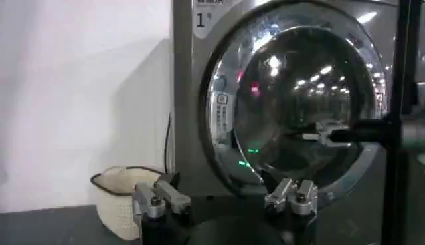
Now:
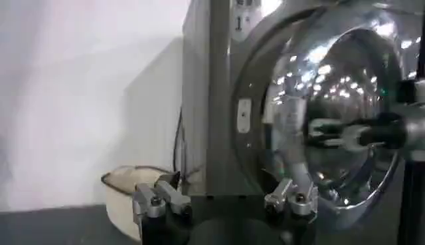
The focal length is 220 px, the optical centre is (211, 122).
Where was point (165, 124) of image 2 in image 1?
[155, 124]
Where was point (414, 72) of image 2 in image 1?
[391, 66]
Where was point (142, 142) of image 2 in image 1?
[133, 143]
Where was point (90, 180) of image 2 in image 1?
[82, 181]
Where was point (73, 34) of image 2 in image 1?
[63, 38]
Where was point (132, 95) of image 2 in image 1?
[122, 97]
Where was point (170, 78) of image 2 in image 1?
[160, 79]
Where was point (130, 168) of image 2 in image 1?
[121, 169]
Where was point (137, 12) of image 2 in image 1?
[126, 14]
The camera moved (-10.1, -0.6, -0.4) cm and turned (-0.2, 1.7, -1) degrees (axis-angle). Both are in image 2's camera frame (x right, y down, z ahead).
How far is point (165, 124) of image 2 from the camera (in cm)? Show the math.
Same point in image 1: (155, 124)
Lens distortion: small
Corrected for the turn = (155, 124) rotated by (0.2, -1.7, 1) degrees = (148, 122)
Parallax in x = 148 - 165 = -17 px
Pixels from centre = 148 - 211 = -63 px
Depth = (focal length × move right - pixels from centre × move ahead) / parallax = (220 × (-10.1) - (-63) × (-0.4)) / (-17) = (-2222 - 25.2) / (-17) = -2247.2 / (-17) = 132.2 cm
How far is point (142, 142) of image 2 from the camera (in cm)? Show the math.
Same point in image 1: (133, 143)
Lens distortion: small
Corrected for the turn = (133, 143) rotated by (0.2, -1.7, 1) degrees = (125, 141)
Parallax in x = 125 - 142 = -17 px
Pixels from centre = 125 - 211 = -86 px
Depth = (focal length × move right - pixels from centre × move ahead) / parallax = (220 × (-10.1) - (-86) × (-0.4)) / (-17) = (-2222 - 34.4) / (-17) = -2256.4 / (-17) = 132.7 cm
